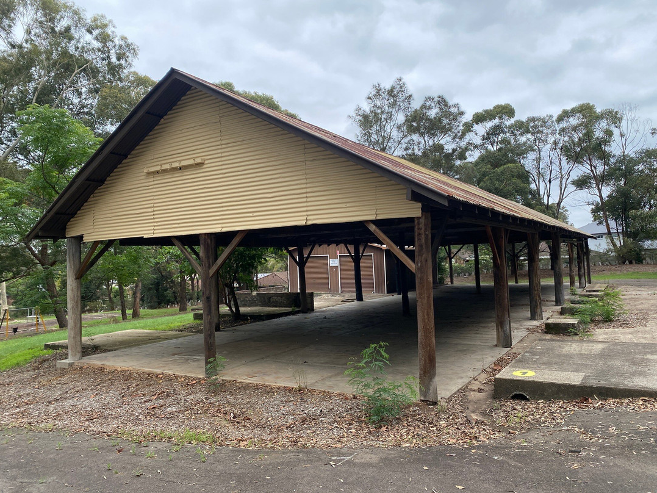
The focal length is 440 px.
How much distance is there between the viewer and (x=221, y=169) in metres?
7.36

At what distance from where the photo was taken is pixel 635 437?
4022 millimetres

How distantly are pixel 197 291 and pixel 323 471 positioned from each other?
29.5 m

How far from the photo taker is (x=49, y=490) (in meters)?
3.85

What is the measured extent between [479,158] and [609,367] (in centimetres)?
3400

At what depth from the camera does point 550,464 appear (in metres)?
3.70

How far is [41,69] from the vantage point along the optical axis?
2609cm

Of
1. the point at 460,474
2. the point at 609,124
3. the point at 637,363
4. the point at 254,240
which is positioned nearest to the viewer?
the point at 460,474

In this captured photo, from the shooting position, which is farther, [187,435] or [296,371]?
[296,371]

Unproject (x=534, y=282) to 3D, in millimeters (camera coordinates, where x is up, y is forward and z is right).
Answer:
(-934, 11450, 5311)

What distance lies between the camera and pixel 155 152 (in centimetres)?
811

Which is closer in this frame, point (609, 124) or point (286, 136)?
point (286, 136)

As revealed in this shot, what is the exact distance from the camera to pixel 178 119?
25.9 ft

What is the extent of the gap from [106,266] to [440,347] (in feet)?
37.3

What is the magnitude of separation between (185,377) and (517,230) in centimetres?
774

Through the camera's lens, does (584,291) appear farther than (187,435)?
Yes

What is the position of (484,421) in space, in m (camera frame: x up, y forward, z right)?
(-1.92, 4.89, 1.72)

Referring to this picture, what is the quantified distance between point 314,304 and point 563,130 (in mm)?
28167

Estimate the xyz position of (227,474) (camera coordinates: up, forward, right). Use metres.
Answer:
(-2.01, 3.92, -0.89)

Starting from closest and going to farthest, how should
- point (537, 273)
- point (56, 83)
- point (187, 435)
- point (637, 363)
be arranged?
point (187, 435) < point (637, 363) < point (537, 273) < point (56, 83)

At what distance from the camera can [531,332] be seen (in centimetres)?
1010

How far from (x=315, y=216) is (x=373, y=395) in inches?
101

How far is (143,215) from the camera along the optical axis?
8.24m
